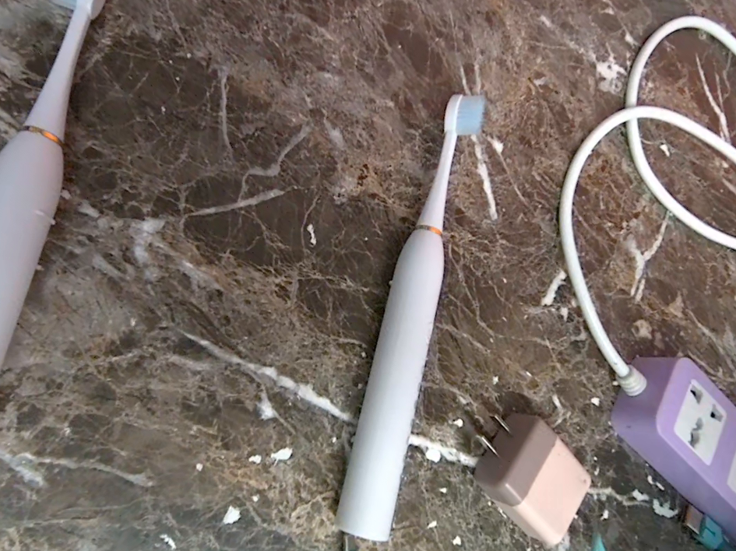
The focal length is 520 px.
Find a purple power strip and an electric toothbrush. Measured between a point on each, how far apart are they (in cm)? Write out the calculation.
Purple power strip: at (681, 425), depth ≈ 29.2 cm
Electric toothbrush: at (381, 444), depth ≈ 23.0 cm
Difference in the image plane ≈ 16.9 cm
Depth difference = 29.2 - 23.0 = 6.2 cm
Straight-line distance = √(difference in the image plane² + depth difference²) = √(16.9² + 6.2²) = 18.0 cm
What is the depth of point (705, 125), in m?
0.385
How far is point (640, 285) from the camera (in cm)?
33.7
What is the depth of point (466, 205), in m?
0.291
